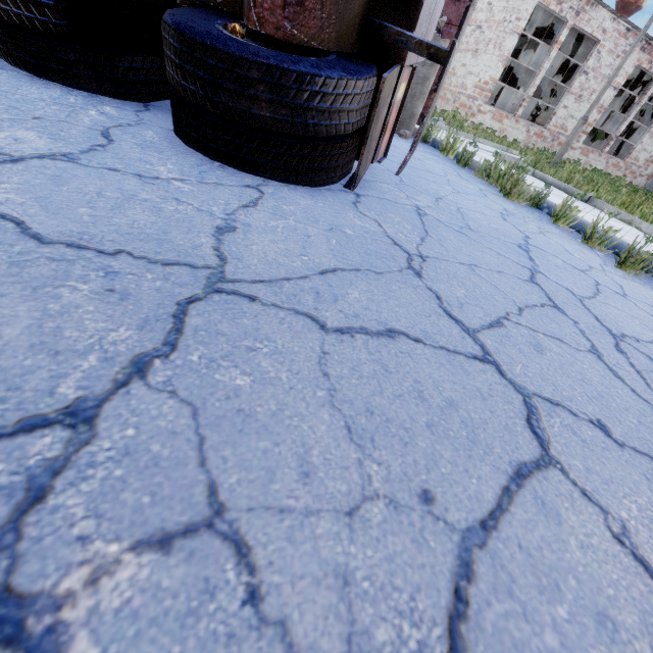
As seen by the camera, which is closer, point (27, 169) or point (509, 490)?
point (509, 490)

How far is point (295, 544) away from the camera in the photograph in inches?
22.5

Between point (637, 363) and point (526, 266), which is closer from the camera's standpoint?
point (637, 363)

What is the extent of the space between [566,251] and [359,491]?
3133mm

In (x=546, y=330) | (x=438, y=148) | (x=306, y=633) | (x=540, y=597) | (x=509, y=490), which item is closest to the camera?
(x=306, y=633)

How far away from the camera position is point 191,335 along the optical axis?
86 centimetres

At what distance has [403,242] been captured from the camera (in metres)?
1.85

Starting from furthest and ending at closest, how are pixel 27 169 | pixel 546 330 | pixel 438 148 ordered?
pixel 438 148
pixel 546 330
pixel 27 169

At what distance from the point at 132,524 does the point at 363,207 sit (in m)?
2.00

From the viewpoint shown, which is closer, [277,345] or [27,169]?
[277,345]

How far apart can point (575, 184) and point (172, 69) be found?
8.91 metres

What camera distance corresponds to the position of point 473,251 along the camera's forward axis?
209cm

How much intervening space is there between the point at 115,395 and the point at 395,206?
2.15 m

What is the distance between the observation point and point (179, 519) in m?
0.55

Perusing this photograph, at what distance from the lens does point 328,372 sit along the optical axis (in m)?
0.91

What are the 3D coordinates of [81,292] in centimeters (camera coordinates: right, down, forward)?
(-65, -9, 86)

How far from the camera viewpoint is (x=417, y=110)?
5.71m

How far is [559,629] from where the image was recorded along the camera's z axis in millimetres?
592

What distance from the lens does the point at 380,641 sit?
19.9 inches

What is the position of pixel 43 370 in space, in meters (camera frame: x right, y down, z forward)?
(-0.58, 0.09, 0.67)

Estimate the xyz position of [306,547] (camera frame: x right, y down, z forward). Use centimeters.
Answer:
(-3, 39, 57)

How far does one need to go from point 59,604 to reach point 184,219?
1.21m

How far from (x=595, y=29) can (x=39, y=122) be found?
19.1 metres
